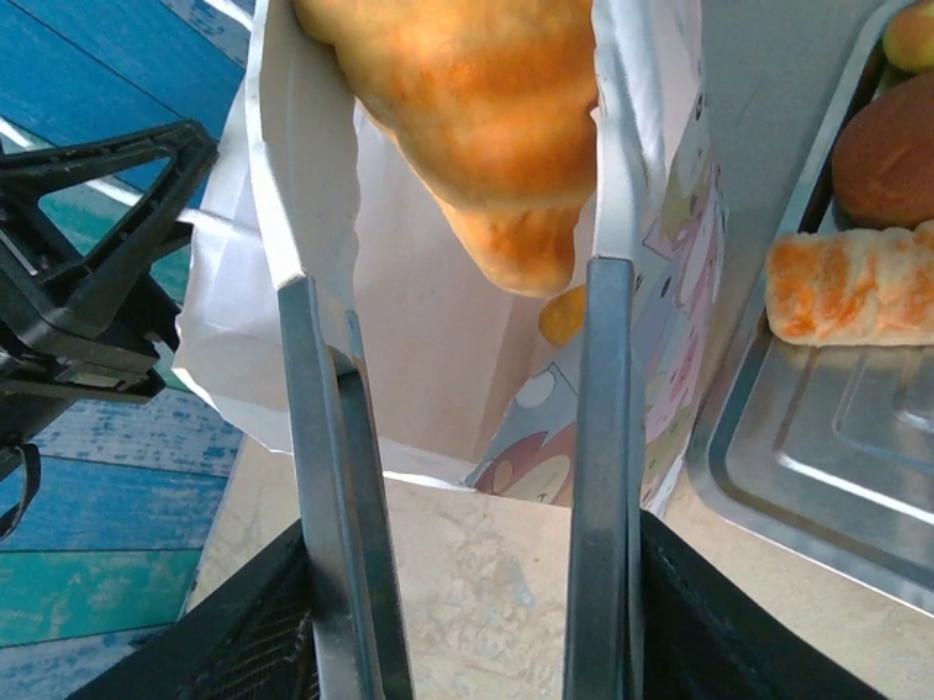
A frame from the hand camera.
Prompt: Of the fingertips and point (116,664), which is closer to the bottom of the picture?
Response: Point (116,664) is closer to the bottom edge than the fingertips.

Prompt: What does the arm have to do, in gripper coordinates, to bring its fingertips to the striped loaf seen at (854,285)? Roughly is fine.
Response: The TCP reaches the striped loaf seen at (854,285) after a tool-frame translation of 19 cm right, 3 cm down and 20 cm forward.

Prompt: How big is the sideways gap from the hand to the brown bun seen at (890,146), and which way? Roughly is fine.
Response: Estimate: 22 cm right.

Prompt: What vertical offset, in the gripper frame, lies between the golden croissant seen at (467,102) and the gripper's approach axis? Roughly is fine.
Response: Jog 6 cm up.

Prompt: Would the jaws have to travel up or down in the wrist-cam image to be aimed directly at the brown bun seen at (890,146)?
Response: Go up to aim at the brown bun seen at (890,146).

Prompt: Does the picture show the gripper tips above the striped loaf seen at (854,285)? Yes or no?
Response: No.

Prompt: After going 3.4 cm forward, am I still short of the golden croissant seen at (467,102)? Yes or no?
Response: Yes

